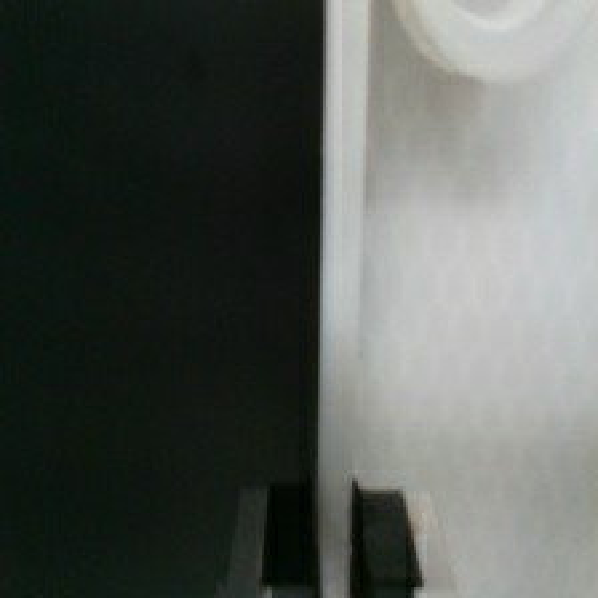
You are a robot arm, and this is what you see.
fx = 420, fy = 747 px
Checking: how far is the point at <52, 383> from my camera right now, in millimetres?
Approximately 121 mm.

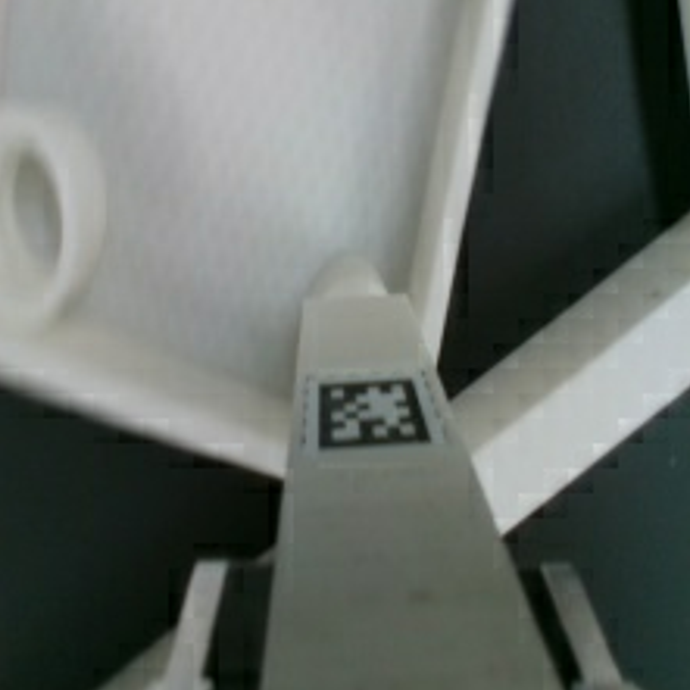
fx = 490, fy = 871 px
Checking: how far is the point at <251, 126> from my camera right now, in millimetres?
Approximately 168 mm.

